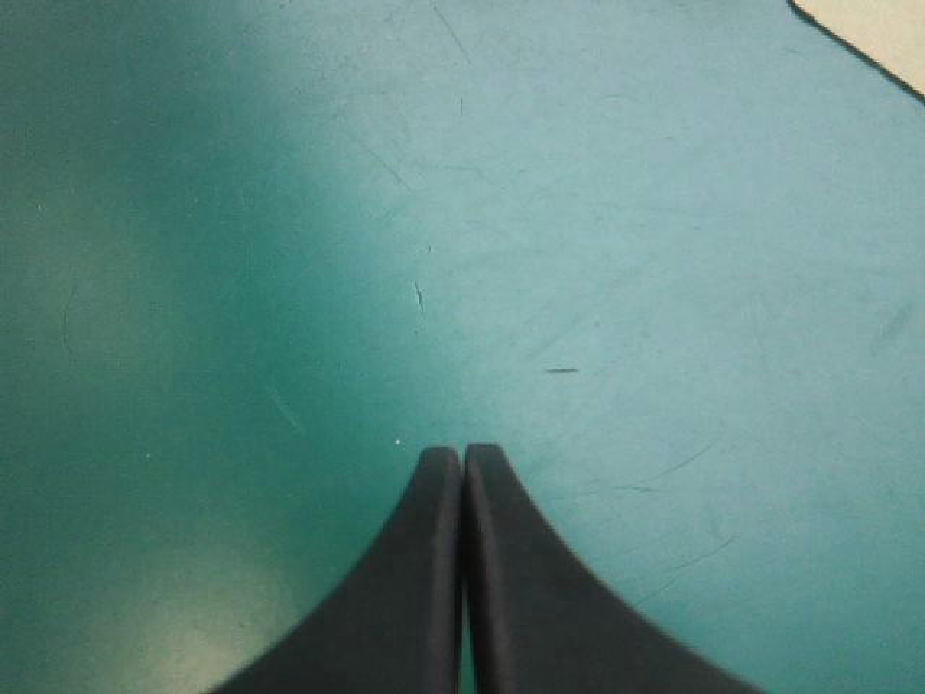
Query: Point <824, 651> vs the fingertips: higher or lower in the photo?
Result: lower
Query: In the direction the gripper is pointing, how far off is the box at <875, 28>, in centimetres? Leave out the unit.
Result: 15.7
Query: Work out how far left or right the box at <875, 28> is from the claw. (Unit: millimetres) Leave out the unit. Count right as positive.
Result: +139
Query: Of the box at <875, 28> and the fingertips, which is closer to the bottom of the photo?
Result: the fingertips
